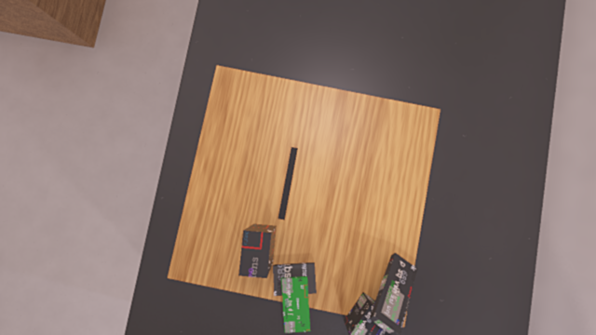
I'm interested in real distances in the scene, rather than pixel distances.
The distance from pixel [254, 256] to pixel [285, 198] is 0.143 meters.
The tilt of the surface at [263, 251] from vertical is 90 degrees.
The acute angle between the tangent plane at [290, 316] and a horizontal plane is 12 degrees.
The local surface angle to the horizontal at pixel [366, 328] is 0 degrees.
